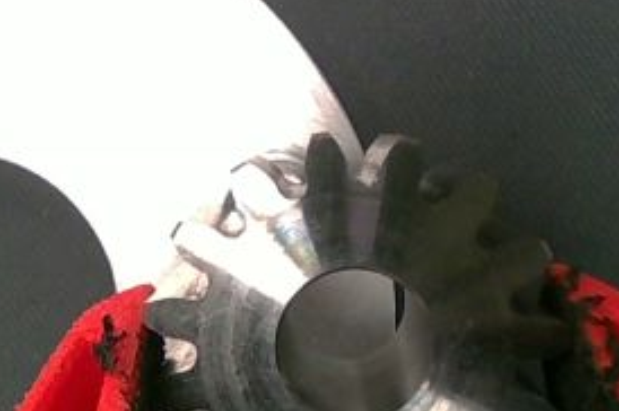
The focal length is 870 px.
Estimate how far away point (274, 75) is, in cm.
14.1
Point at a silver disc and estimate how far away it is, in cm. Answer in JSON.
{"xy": [28, 25], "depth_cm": 14.0}
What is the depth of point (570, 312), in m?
0.086
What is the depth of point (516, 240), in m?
0.089
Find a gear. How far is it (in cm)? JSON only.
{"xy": [364, 396], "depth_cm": 8.5}
